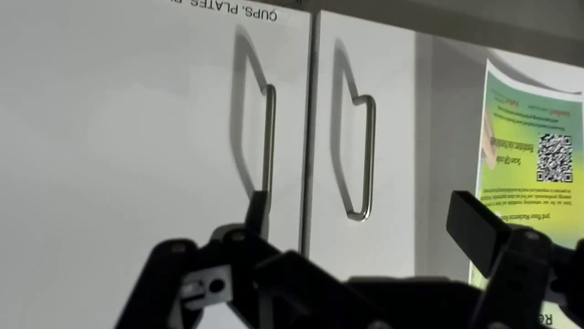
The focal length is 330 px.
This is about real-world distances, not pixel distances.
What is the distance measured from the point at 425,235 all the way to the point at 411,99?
0.14 m

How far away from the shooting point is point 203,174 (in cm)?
27.3

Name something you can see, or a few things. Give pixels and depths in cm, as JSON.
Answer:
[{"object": "poster door", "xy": [393, 246], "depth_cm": 32.5}, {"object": "labelled door", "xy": [113, 137], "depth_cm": 25.6}]

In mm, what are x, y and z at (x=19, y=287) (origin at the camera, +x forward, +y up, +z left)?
(234, -85, 192)

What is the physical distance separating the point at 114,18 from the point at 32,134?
108 millimetres

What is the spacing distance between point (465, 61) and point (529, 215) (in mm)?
184

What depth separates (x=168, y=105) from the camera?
26.7 cm

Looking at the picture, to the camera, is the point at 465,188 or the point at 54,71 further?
the point at 465,188

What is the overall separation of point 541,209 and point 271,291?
1.318 feet

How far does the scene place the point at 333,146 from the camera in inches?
12.16

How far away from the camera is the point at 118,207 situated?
0.832ft

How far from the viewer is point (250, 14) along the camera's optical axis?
30.0cm

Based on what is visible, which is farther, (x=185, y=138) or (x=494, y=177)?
(x=494, y=177)

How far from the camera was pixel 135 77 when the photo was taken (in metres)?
0.26

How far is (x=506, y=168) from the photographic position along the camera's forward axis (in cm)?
36.3

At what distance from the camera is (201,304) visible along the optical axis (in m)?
0.11

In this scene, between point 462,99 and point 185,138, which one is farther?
point 462,99

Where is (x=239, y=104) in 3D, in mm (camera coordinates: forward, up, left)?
(285, 52, 47)
